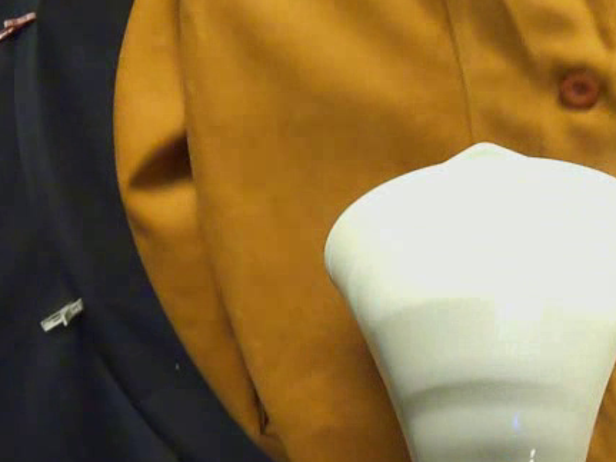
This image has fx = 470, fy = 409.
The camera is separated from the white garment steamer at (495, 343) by 0.10 m.
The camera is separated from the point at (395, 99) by 0.18 m.
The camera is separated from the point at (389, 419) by 0.21 m.
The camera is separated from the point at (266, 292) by 0.22 m.
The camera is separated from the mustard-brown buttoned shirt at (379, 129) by 0.19 m.
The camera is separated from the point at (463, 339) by 0.10 m.
